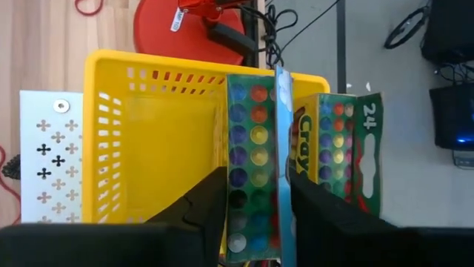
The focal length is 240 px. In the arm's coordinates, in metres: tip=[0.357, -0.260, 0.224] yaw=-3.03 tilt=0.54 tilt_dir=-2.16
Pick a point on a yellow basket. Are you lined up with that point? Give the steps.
Yellow basket: at (149, 149)
Where the gripper would land: (258, 175)
Error right in the image ≈ -0.044 m
Error up in the image ≈ 0.011 m
Image right, in the arm's axes = (cos(yaw), sin(yaw)) = (cos(-3.03), sin(-3.03)) = (-0.994, -0.111)
Image up, in the arm's axes = (-sin(yaw), cos(yaw)) = (0.111, -0.994)
Move = error right * image right + error up * image up = -0.044 * (-0.994, -0.111) + 0.011 * (0.111, -0.994) = (0.045, -0.006) m
New position = tip + move = (0.357, -0.260) + (0.045, -0.006) = (0.402, -0.266) m
Distance to move = sqrt(0.045^2 + (-0.006)^2) = 0.045 m
Lined up (within 0.02 m)? 0.045 >= 0.02, so no
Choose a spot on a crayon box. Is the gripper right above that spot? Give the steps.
Crayon box: at (252, 133)
Where the gripper would land: (258, 175)
Error right in the image ≈ -0.010 m
Error up in the image ≈ 0.018 m
Image right, in the arm's axes = (cos(yaw), sin(yaw)) = (cos(-3.03), sin(-3.03)) = (-0.994, -0.111)
Image up, in the arm's axes = (-sin(yaw), cos(yaw)) = (0.111, -0.994)
Move = error right * image right + error up * image up = -0.010 * (-0.994, -0.111) + 0.018 * (0.111, -0.994) = (0.012, -0.017) m
New position = tip + move = (0.357, -0.260) + (0.012, -0.017) = (0.369, -0.277) m
Distance to move = sqrt(0.012^2 + (-0.017)^2) = 0.021 m
Lined up (within 0.02 m)? 0.021 >= 0.02, so no
